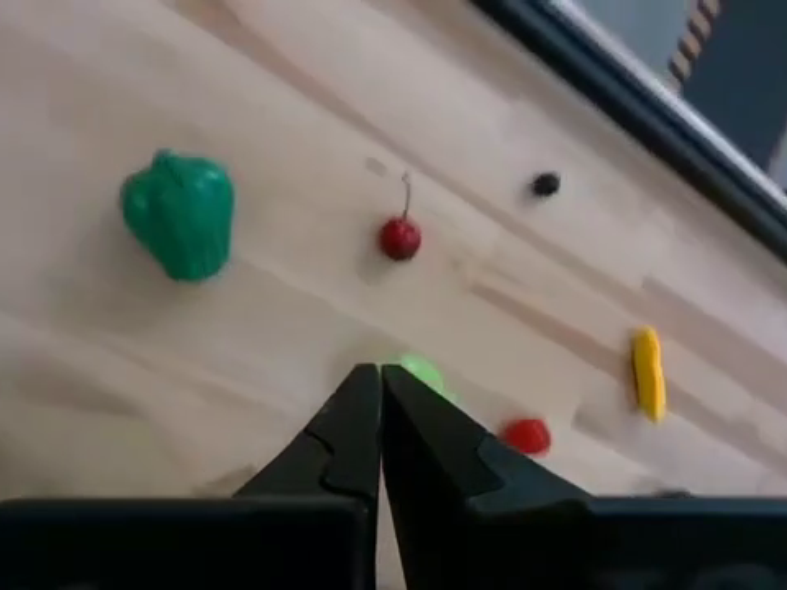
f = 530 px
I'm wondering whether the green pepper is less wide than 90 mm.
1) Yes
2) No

1

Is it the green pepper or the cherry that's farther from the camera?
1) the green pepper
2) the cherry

2

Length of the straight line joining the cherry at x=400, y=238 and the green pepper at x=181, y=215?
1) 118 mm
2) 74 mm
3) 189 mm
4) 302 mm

1

